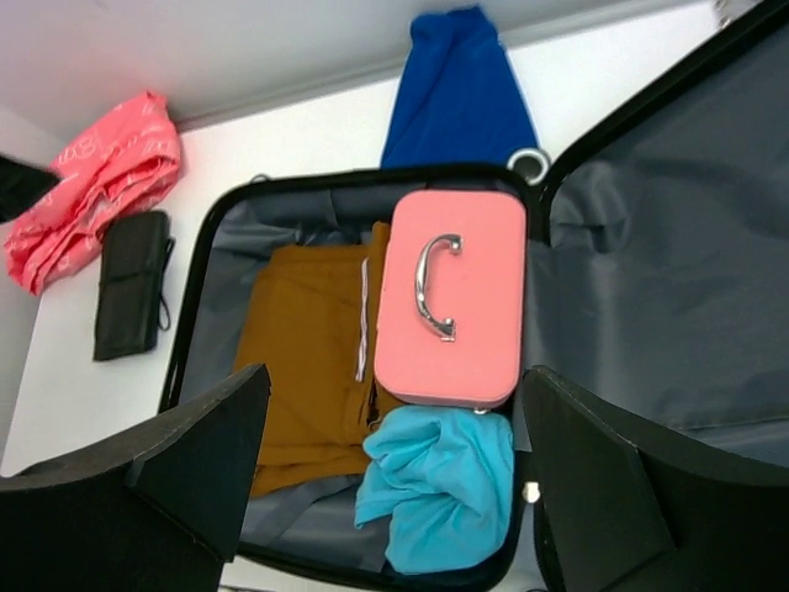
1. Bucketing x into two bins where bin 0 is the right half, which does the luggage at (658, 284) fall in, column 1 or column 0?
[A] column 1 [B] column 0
[B] column 0
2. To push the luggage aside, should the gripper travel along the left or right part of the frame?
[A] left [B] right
[B] right
